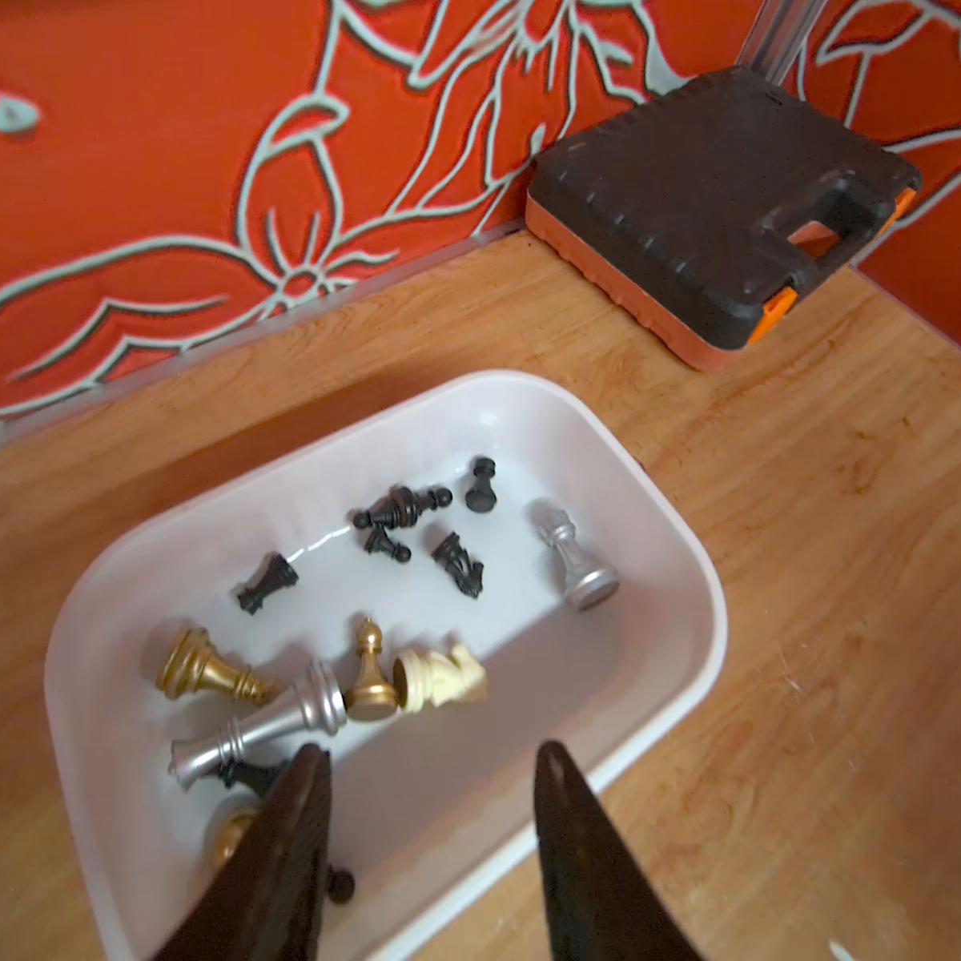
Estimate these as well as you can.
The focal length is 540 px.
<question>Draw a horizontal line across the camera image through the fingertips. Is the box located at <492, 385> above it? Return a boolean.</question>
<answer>True.</answer>
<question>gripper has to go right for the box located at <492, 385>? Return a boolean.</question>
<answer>true</answer>
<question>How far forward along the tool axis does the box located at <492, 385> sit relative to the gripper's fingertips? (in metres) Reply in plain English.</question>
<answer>The along-axis distance from the fingertips to the box located at <492, 385> works out to 0.194 metres.</answer>
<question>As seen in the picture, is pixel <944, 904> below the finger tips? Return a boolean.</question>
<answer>True.</answer>
